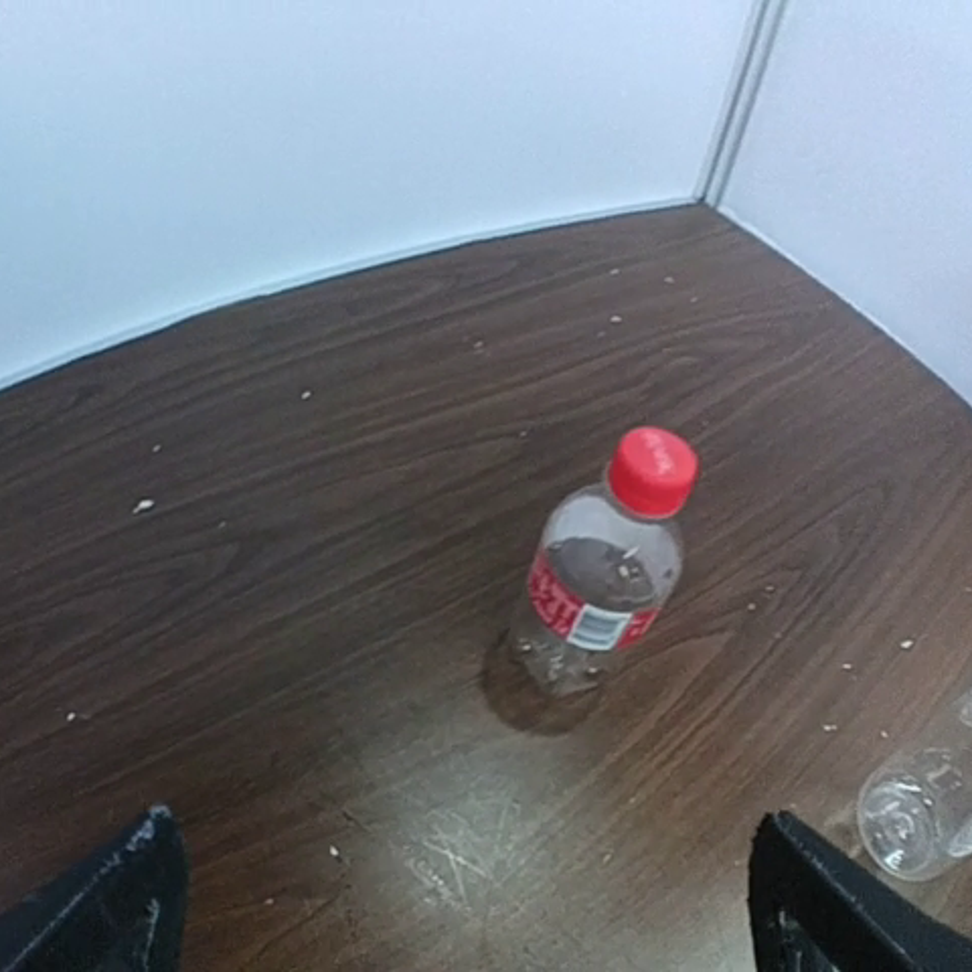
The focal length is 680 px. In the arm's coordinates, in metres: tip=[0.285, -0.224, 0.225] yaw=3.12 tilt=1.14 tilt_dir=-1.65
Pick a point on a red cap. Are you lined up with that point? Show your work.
Red cap: pixel (653, 466)
Spot straight below the gripper: (412, 946)
Offset right in the picture ≈ 0.073 m
Offset up in the picture ≈ 0.144 m
Picture right, in the arm's axes = (cos(yaw), sin(yaw)) = (cos(3.12), sin(3.12)) = (-1.000, 0.022)
Picture up, in the arm's axes = (-sin(yaw), cos(yaw)) = (-0.022, -1.000)
Move = offset right * picture right + offset up * picture up = 0.073 * (-1.000, 0.022) + 0.144 * (-0.022, -1.000) = (-0.076, -0.142) m
New position = tip + move = (0.285, -0.224) + (-0.076, -0.142) = (0.209, -0.366) m
Distance to move = sqrt((-0.076)^2 + (-0.142)^2) = 0.161 m
Lined up (within 0.02 m)? 0.161 >= 0.02, so no
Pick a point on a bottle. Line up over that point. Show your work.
Bottle: pixel (608, 561)
Spot straight below the gripper: (412, 946)
Offset right in the picture ≈ 0.066 m
Offset up in the picture ≈ 0.133 m
Picture right, in the arm's axes = (cos(yaw), sin(yaw)) = (cos(3.12), sin(3.12)) = (-1.000, 0.022)
Picture up, in the arm's axes = (-sin(yaw), cos(yaw)) = (-0.022, -1.000)
Move = offset right * picture right + offset up * picture up = 0.066 * (-1.000, 0.022) + 0.133 * (-0.022, -1.000) = (-0.069, -0.132) m
New position = tip + move = (0.285, -0.224) + (-0.069, -0.132) = (0.216, -0.356) m
Distance to move = sqrt((-0.069)^2 + (-0.132)^2) = 0.149 m
Already lined up (within 0.02 m)? 0.149 >= 0.02, so no
